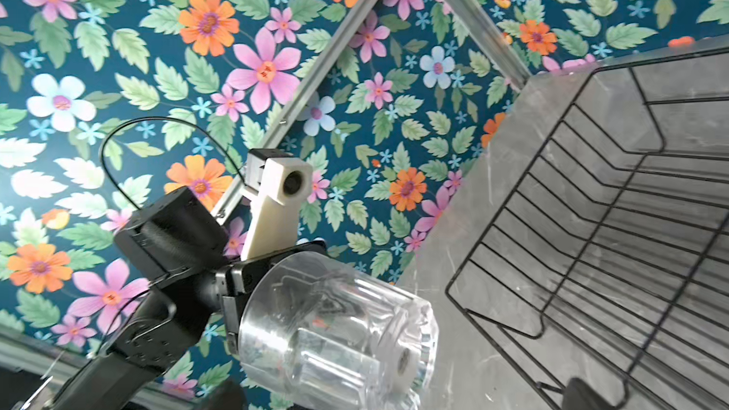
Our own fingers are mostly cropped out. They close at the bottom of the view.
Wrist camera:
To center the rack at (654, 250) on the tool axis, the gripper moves 28.5 centimeters to the right and 11.2 centimeters down.
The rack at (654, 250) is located 38.7 centimeters from the end effector's fingertips.
